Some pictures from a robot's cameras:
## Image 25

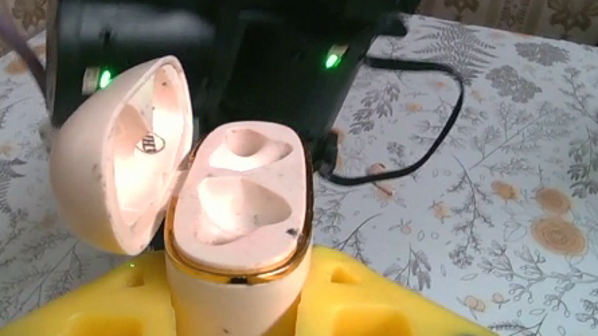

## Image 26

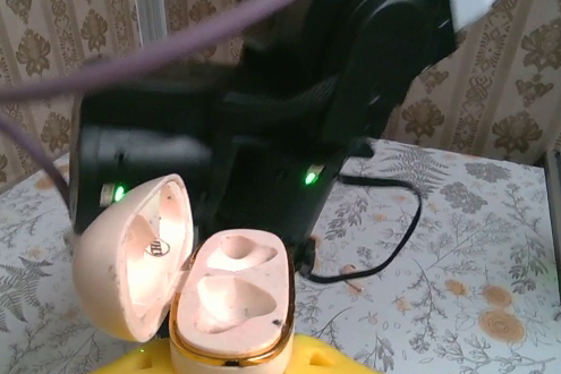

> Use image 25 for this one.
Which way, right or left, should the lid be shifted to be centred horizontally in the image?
right
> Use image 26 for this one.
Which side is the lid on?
left
